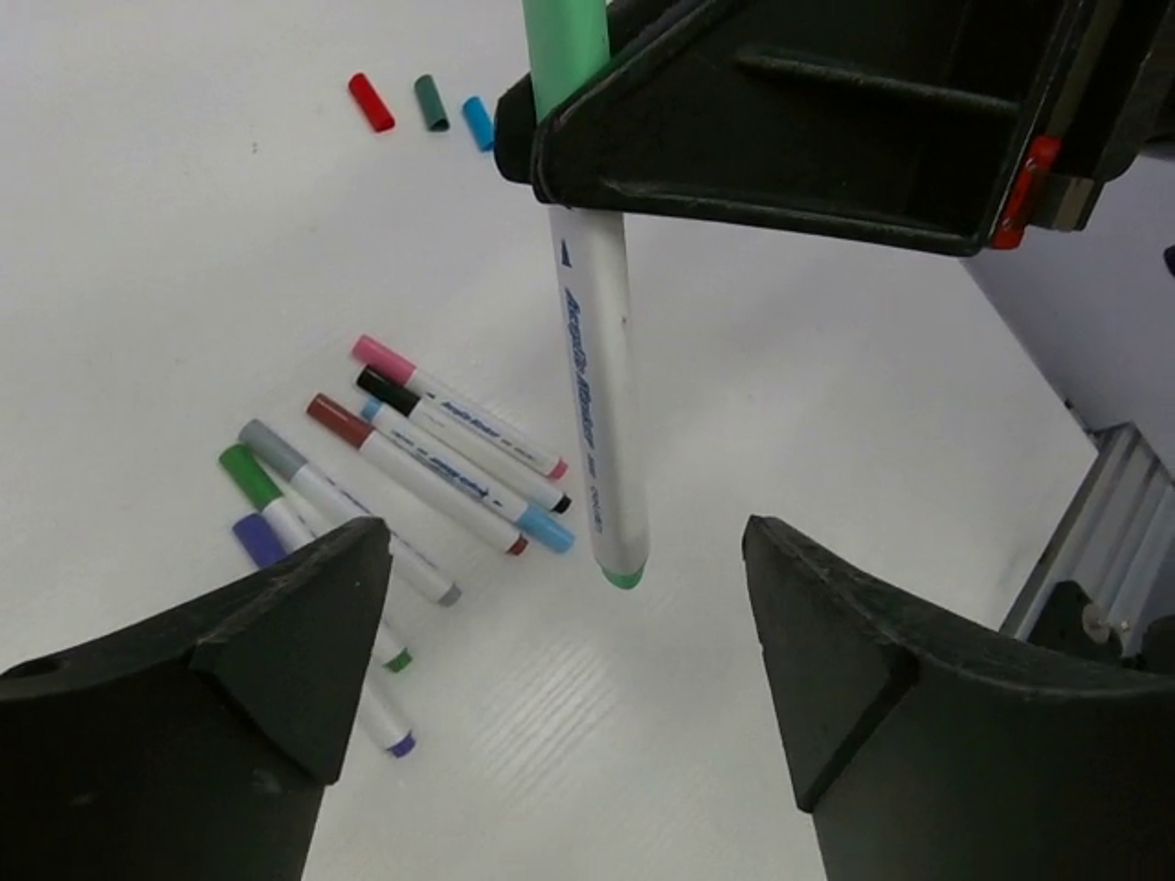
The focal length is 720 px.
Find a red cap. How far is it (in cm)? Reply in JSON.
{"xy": [324, 408], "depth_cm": 33.2}
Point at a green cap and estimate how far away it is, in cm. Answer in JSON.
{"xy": [246, 472], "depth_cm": 31.0}
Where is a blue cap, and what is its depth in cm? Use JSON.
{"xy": [537, 522], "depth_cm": 36.2}
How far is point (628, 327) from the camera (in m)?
0.132
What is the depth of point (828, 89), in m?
0.119
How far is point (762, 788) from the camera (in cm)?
38.3
